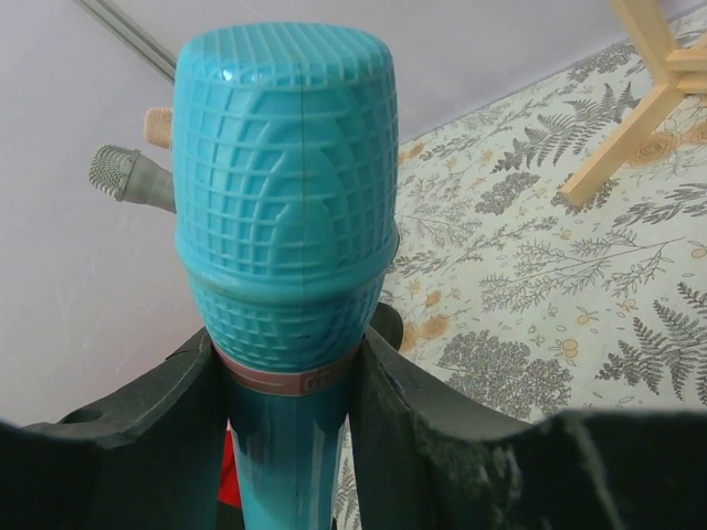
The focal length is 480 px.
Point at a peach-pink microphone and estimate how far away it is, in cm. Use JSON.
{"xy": [156, 126], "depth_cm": 53.4}
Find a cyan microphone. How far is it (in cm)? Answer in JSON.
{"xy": [286, 199], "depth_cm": 7.8}
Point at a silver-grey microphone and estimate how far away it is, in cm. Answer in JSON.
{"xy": [118, 176], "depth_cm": 41.3}
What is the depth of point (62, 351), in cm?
71.2
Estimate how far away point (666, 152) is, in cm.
40.6
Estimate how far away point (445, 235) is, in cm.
56.8
